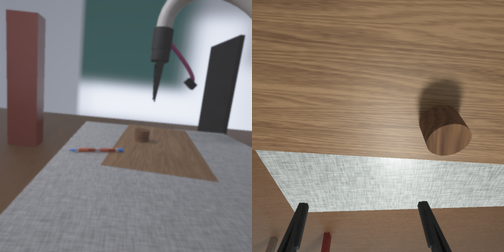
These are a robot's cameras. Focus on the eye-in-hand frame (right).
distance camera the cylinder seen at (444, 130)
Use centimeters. approx. 19.3 cm
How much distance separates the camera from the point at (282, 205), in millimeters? approx. 1605 mm
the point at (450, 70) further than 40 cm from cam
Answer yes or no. no
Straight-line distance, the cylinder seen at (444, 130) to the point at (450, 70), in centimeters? approx. 6.0 cm
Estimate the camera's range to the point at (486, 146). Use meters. approx. 0.262 m
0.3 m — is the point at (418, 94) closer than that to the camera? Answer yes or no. yes
